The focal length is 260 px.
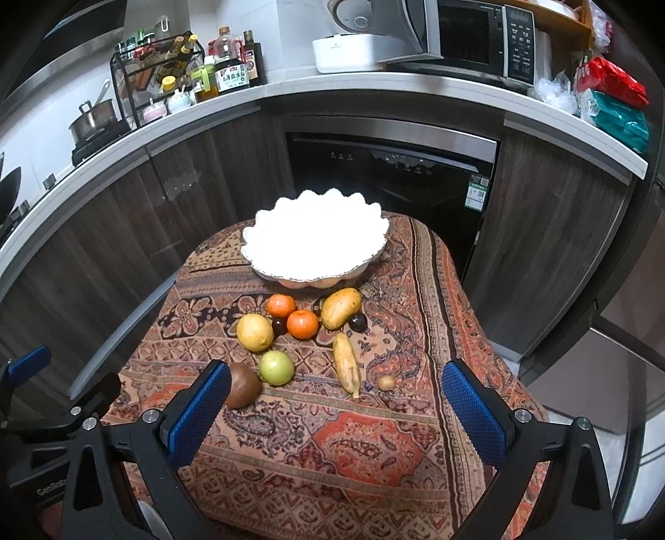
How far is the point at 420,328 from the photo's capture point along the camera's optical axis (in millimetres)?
374

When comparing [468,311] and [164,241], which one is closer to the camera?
[468,311]

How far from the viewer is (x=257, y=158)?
0.691m

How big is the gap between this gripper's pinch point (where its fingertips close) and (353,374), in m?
0.208

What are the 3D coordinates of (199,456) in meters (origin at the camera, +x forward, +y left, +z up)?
(0.256, 0.186, -0.232)

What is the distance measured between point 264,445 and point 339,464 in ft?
0.319

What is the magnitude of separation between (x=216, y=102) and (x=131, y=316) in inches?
23.40

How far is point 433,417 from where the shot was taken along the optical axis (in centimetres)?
28.3

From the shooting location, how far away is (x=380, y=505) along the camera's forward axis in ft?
0.679

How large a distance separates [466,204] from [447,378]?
1.790ft

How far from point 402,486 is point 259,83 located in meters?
1.111

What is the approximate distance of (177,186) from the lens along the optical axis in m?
0.516

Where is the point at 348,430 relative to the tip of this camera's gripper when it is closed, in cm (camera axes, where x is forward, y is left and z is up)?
(15.7, -1.4, -14.5)

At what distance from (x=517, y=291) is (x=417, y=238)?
347 millimetres

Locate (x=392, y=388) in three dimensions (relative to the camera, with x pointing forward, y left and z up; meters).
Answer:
(0.311, -0.074, -0.133)

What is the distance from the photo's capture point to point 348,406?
30.7cm

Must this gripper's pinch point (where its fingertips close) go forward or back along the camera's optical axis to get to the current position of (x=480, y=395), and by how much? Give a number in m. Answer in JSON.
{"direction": "back", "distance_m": 0.052}

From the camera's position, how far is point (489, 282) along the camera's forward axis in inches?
24.55

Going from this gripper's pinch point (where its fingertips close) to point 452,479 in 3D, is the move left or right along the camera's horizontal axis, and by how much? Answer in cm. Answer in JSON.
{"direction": "right", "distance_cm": 13.2}

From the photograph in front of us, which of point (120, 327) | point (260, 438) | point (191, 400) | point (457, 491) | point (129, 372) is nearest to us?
point (191, 400)

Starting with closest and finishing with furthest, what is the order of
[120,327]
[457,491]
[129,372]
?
[457,491], [129,372], [120,327]

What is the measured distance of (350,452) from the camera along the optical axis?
0.870 feet

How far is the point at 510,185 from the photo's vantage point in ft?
1.389

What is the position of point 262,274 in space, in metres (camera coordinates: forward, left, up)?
(0.420, 0.124, 0.019)

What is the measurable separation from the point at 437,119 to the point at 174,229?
676 mm

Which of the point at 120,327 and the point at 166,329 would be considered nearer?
the point at 166,329

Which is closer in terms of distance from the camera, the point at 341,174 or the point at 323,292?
the point at 323,292
